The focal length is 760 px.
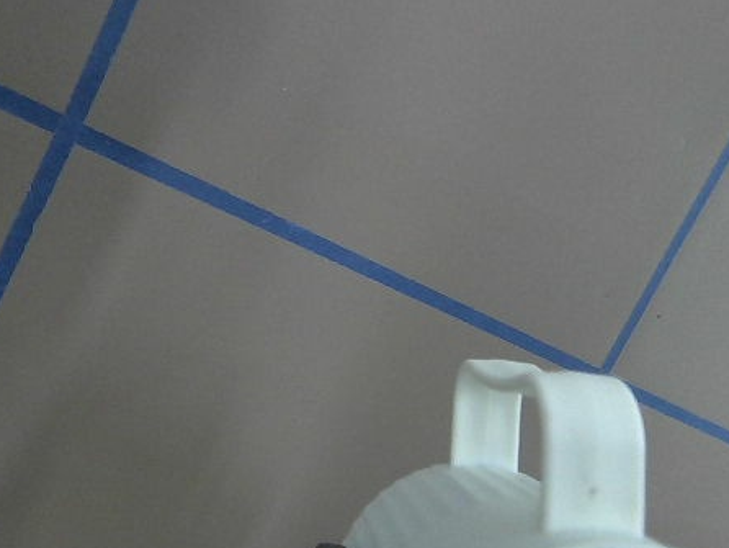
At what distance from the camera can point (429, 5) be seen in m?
0.403

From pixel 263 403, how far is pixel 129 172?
0.497ft

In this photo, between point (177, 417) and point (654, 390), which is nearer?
point (177, 417)

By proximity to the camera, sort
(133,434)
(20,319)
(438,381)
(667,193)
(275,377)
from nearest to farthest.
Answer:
(20,319) → (133,434) → (275,377) → (438,381) → (667,193)

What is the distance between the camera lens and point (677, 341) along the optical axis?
57.1cm

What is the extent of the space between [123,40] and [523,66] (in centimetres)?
22.4

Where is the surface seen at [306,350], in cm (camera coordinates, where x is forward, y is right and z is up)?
(43.1, -3.3, -4.4)

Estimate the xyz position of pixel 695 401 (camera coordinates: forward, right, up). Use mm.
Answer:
(601, 254, -98)

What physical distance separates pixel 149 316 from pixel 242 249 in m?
0.059

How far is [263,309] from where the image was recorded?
0.412m

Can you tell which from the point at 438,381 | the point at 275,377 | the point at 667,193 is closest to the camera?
the point at 275,377

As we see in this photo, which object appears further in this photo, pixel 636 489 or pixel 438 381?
pixel 438 381

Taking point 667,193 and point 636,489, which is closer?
point 636,489

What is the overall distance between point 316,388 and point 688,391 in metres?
0.314

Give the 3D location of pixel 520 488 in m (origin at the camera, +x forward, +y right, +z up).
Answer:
(0.178, 0.036, -0.050)

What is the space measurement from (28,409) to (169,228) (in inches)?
4.50

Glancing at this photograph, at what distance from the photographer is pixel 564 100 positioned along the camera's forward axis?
18.14 inches

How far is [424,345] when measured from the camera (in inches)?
18.43

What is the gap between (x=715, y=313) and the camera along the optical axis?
0.580 metres

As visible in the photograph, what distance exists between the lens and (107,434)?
392mm

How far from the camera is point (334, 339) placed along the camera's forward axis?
437 millimetres

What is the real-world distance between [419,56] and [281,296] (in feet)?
0.488

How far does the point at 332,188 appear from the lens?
1.342 feet
